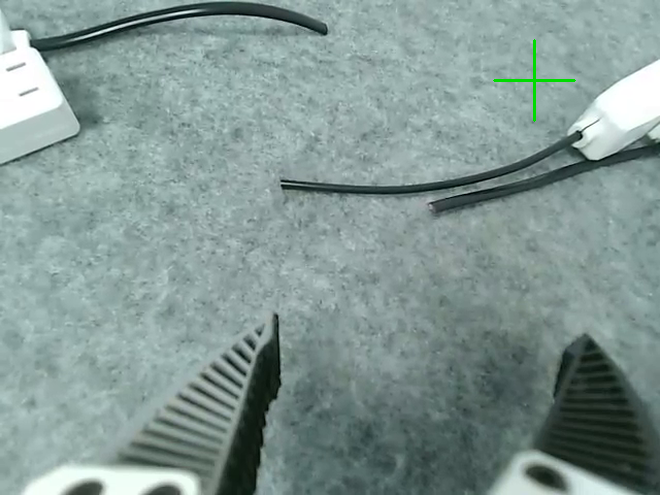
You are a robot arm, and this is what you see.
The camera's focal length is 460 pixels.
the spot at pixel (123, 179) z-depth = 18.0 centimeters
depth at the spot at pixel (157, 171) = 18.3 centimeters
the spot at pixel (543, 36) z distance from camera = 24.5 centimeters
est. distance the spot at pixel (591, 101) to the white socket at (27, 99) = 24.8 centimeters
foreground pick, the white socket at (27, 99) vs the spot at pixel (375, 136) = The white socket at (27, 99)
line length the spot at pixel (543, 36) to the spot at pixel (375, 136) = 11.9 centimeters
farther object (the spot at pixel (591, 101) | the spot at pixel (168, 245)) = The spot at pixel (591, 101)
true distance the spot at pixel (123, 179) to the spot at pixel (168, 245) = 3.3 centimeters
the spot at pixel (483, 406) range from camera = 16.6 centimeters
